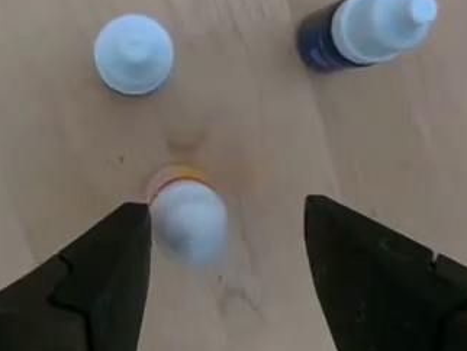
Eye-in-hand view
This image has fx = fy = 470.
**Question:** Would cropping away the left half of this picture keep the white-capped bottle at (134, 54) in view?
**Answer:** No.

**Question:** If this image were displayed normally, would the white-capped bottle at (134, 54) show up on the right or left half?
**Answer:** Left.

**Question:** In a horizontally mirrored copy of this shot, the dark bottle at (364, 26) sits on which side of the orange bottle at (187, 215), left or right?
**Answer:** Left.

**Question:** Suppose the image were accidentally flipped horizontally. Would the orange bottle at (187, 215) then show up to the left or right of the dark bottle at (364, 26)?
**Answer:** Right.

